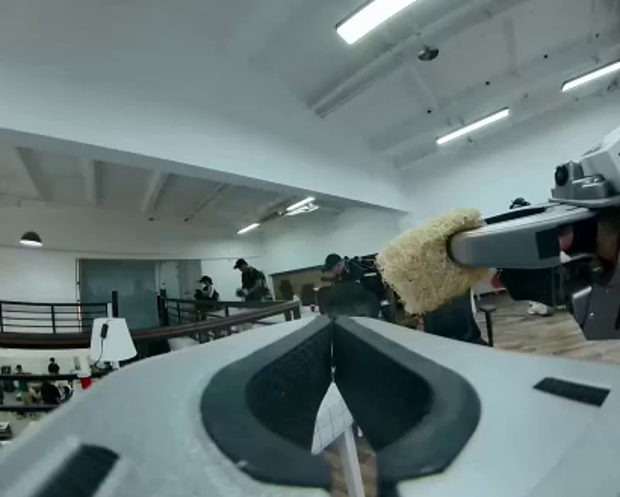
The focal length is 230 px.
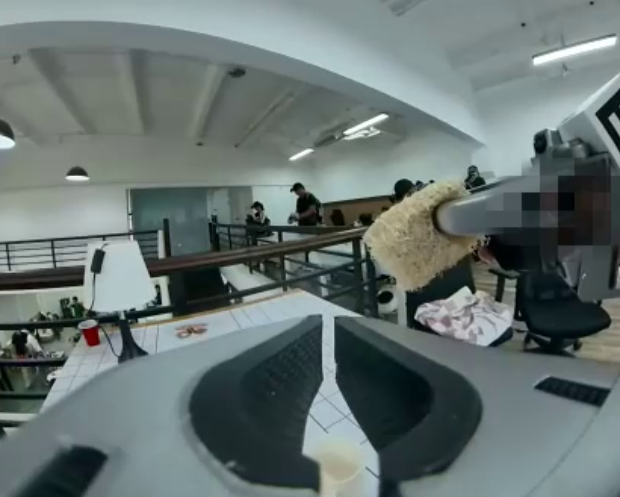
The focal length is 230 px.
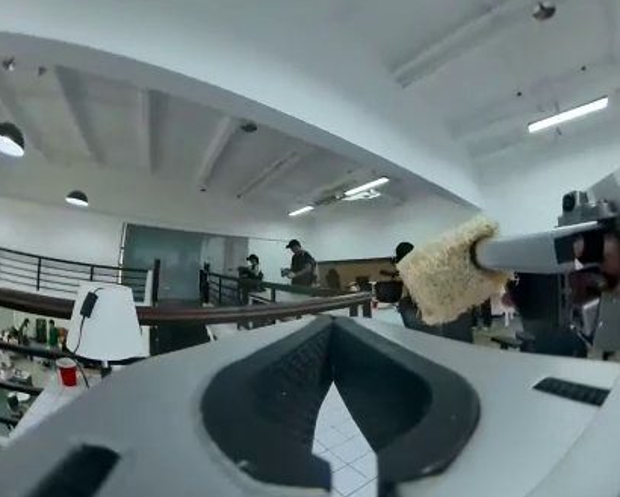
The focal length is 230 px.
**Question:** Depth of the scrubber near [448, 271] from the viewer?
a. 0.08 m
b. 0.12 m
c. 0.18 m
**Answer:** c

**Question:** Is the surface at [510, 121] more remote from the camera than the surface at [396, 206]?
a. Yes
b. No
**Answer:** b

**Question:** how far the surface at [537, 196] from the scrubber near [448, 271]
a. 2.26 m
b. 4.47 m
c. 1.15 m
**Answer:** b

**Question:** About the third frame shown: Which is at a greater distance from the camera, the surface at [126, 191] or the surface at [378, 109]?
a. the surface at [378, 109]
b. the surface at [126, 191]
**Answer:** b

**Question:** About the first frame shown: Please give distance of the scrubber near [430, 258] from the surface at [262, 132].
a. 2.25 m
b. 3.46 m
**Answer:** a

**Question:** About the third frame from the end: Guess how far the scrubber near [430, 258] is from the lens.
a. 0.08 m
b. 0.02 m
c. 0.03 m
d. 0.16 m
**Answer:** d

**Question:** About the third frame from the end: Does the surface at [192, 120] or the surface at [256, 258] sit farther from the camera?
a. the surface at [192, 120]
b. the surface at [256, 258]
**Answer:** b

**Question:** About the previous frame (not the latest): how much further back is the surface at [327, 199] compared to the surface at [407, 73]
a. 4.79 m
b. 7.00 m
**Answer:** a

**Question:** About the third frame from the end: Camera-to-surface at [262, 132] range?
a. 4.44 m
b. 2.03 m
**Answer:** b

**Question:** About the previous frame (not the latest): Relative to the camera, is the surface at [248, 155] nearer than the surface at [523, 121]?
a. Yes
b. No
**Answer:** b

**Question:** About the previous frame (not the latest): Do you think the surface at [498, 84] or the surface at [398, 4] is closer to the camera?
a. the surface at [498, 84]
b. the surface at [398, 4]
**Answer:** b

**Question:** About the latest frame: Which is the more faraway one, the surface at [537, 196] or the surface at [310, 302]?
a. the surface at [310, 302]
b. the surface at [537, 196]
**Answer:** b

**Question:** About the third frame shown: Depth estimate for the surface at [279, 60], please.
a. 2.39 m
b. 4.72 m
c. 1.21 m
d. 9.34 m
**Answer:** c

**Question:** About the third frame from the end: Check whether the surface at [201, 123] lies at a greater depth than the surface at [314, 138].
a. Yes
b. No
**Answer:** b

